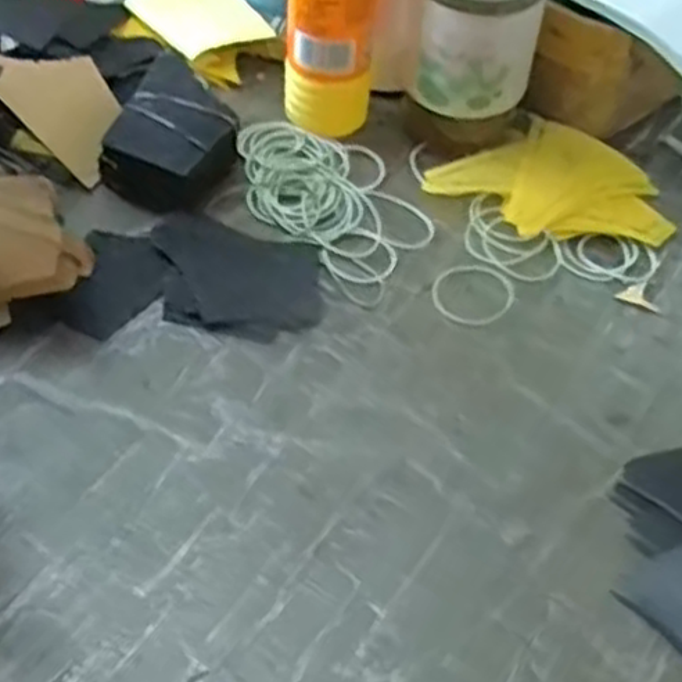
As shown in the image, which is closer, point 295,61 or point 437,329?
point 437,329

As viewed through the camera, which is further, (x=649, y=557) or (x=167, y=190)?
(x=167, y=190)

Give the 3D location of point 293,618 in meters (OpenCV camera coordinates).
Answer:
(-0.020, 0.119, 0.413)

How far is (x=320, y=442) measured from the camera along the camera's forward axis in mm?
464

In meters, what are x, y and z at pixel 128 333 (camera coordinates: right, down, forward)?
(-0.112, -0.004, 0.502)

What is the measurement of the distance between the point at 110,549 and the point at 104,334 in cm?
12.3

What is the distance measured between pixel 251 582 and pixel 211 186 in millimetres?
246

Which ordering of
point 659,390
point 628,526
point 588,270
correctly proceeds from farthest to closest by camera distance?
point 588,270 > point 659,390 > point 628,526

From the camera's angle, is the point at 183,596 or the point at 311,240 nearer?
the point at 183,596

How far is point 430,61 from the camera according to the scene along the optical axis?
21.74 inches

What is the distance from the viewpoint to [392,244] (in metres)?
0.55

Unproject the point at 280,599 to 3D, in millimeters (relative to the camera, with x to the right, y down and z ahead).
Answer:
(-26, 112, 418)

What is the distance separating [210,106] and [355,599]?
30.5cm

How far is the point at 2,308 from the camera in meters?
0.49

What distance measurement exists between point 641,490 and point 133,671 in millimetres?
241

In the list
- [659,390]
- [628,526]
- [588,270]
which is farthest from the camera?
[588,270]

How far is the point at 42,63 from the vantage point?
0.55m

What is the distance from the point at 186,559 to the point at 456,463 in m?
0.14

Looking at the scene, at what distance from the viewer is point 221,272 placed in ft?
1.73

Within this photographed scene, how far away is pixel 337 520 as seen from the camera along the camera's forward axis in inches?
17.38

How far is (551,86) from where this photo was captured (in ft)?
1.97

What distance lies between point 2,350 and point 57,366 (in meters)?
0.03

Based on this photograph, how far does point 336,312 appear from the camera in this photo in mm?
516
